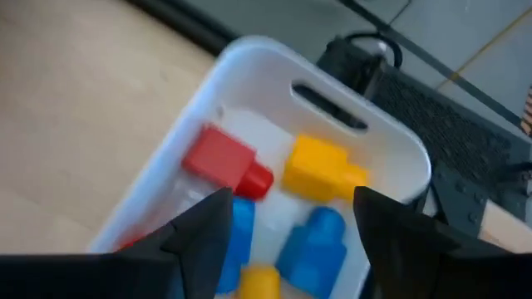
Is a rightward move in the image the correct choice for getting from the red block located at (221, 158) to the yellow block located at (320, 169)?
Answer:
Yes
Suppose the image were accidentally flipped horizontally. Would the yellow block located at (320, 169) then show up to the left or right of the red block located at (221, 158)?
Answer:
Left
